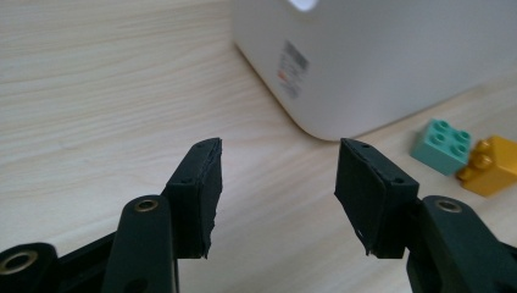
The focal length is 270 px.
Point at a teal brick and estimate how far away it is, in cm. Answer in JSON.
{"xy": [440, 149], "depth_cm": 19.2}
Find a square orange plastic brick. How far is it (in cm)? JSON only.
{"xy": [489, 173], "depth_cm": 18.0}
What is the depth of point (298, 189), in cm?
18.0
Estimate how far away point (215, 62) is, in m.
0.245
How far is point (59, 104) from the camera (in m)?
0.196
